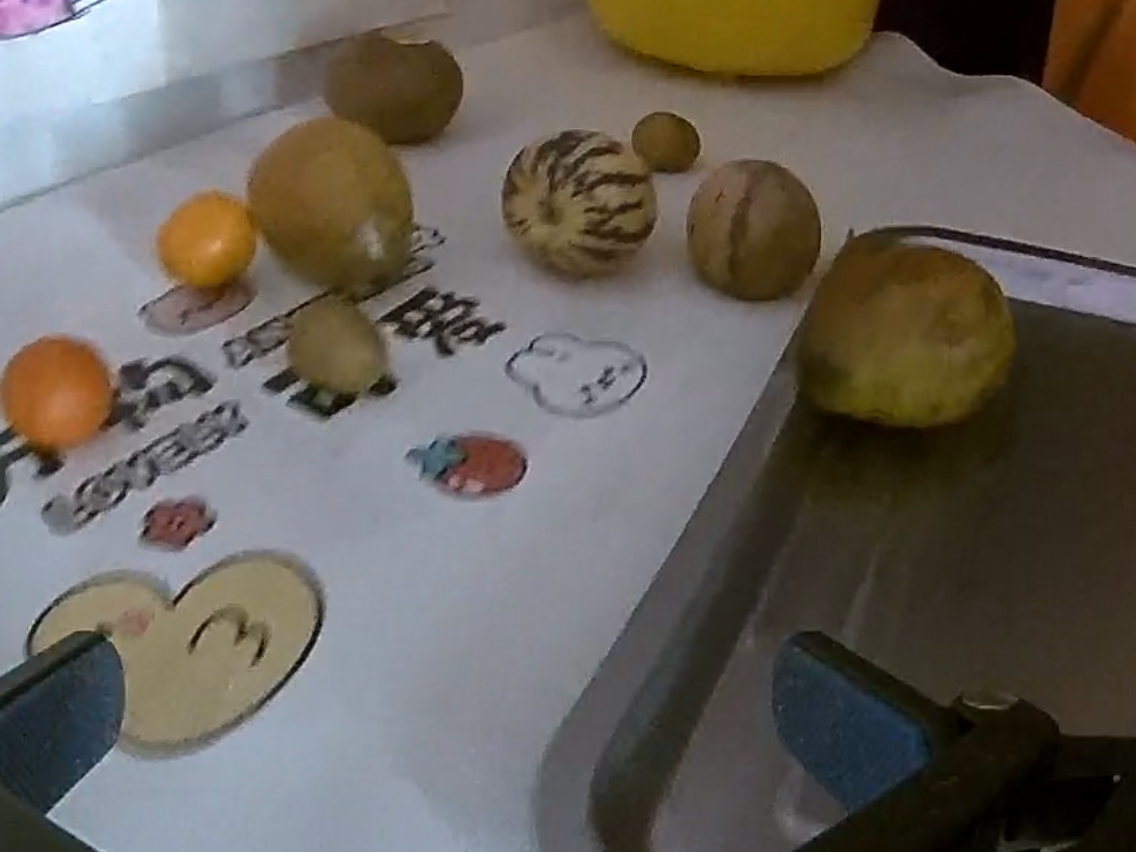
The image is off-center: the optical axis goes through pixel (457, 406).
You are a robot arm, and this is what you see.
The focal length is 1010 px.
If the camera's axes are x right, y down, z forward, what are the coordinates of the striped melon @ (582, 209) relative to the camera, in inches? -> (1.7, -2.5, 12.8)
